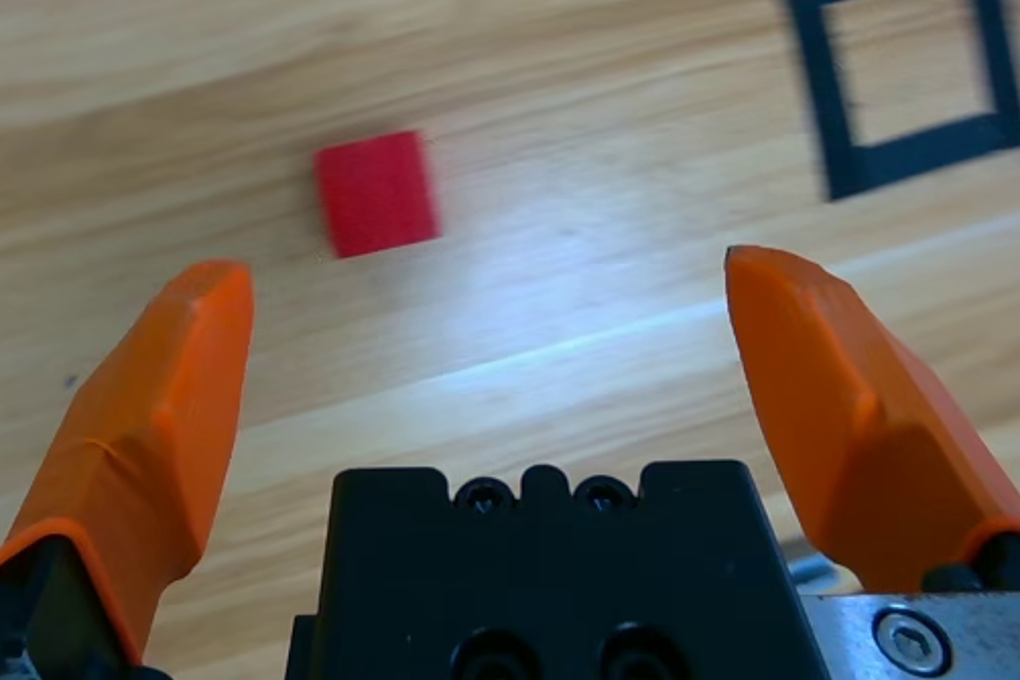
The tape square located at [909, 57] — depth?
approx. 34.3 cm
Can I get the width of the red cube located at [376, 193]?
approx. 4.0 cm
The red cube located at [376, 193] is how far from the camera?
approx. 28.4 cm
